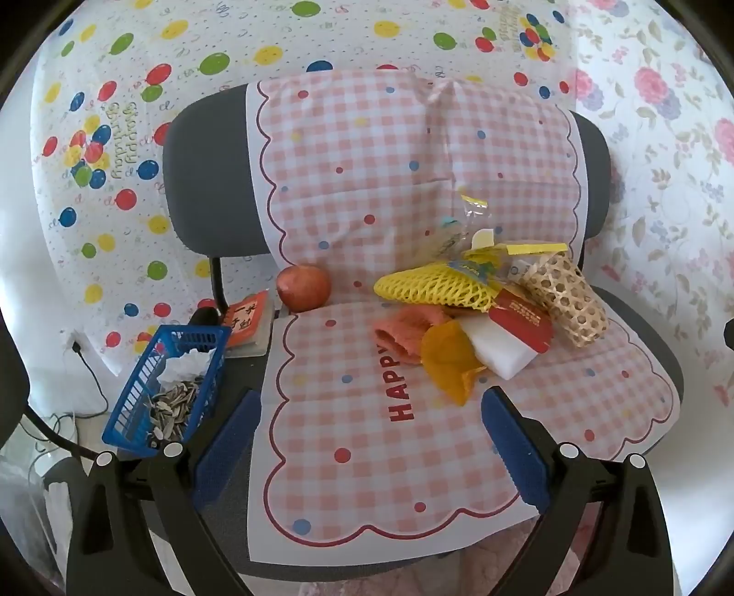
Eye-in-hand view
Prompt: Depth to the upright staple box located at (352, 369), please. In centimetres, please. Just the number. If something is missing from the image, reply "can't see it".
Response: can't see it

Prompt: how far past the blue plastic basket located at (170, 385) is point (193, 170), depth-wise
In centimetres, please. Just the number. If something is missing from the image, reply "can't see it".
Response: 6.6

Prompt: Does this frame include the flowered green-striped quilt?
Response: no

Prompt: So how far away from us is point (373, 281) in this picture (centimetres)? Just the number.
Response: 45.0

Prompt: Looking at this photo, what's the depth of the white block located at (500, 351) (centimetres)? Just the number. If something is missing from the image, reply "can't see it".
Response: 27.6

Prompt: What's the z-distance of point (384, 102) from the camera (centimetres)? Just the number.
Response: 30.9

